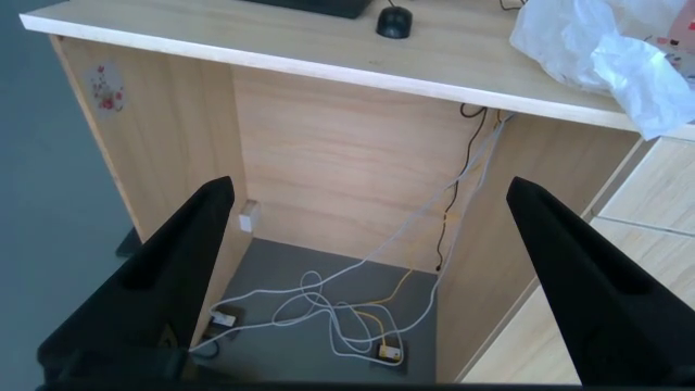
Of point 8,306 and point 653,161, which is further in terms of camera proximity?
point 8,306

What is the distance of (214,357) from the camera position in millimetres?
1020

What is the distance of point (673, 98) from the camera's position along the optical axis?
31.3 cm

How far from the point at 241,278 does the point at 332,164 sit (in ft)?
1.688

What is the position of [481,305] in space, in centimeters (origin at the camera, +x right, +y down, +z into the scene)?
(28.9, 22.9, 78.1)

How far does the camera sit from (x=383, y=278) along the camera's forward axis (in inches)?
47.15

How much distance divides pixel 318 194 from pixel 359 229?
18.4 cm

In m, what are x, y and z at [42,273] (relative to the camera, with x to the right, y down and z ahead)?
(-1.013, 0.235, 1.153)

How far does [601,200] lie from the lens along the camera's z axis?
457mm

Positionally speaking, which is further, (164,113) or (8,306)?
(8,306)

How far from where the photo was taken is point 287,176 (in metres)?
1.065

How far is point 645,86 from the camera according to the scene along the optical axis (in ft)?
1.061

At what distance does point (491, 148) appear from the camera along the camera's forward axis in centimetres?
86.8

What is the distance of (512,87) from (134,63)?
57.1 centimetres

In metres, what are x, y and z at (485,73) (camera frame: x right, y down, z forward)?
(0.160, -0.151, 0.416)

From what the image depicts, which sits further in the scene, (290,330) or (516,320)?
(290,330)

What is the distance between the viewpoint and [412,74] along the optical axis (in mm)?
393

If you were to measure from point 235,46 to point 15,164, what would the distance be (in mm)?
1626

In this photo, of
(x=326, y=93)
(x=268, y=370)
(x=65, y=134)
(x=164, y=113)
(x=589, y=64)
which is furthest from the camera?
(x=65, y=134)

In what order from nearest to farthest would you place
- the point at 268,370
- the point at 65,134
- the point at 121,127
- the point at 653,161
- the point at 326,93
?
the point at 653,161 → the point at 121,127 → the point at 326,93 → the point at 268,370 → the point at 65,134

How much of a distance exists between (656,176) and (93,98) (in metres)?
0.751

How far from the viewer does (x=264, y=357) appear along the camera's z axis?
1.025 meters

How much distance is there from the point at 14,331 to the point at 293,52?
1233 mm
